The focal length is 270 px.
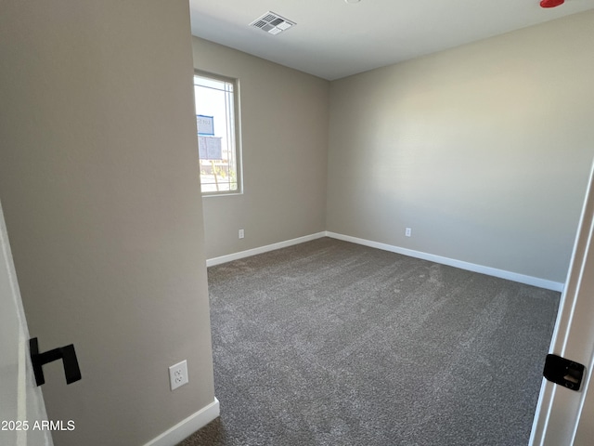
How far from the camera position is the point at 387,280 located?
10.3 ft

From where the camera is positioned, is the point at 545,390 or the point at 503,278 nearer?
the point at 545,390

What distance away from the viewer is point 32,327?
2.81 feet

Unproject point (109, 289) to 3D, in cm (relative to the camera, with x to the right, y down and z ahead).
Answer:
(-69, 24, 101)

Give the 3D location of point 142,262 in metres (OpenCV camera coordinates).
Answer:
(-0.61, 0.15, 1.07)

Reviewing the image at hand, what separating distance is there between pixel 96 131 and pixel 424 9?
284 cm

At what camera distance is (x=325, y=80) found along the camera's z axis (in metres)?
4.50

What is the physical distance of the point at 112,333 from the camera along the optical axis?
1038 millimetres

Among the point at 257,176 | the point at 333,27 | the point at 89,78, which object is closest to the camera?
the point at 89,78

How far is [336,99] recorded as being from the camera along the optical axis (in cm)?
453

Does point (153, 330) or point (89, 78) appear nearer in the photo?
point (89, 78)

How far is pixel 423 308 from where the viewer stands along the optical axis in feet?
8.23

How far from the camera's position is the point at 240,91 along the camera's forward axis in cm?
346

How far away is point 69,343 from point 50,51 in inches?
36.3

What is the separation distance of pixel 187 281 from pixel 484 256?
3.51 metres

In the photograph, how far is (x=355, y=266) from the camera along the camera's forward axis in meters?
3.56

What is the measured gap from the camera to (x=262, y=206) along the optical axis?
4.00 metres

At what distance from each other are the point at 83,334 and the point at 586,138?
4.06m

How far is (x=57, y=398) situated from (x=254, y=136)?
329 cm

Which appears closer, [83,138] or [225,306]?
[83,138]

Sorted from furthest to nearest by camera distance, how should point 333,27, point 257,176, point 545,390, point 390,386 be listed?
point 257,176, point 333,27, point 390,386, point 545,390

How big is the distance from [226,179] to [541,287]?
3.88 meters

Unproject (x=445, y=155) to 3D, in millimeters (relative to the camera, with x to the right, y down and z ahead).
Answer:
(1901, -859, 3484)
